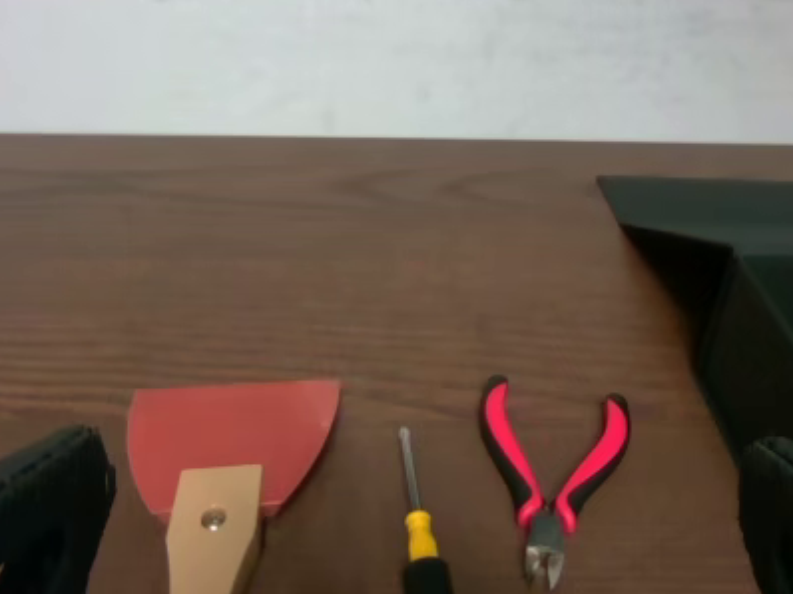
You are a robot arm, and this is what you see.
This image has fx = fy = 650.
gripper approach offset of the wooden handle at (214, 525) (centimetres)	10.9
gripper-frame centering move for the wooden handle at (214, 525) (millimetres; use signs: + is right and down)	(-85, 143)
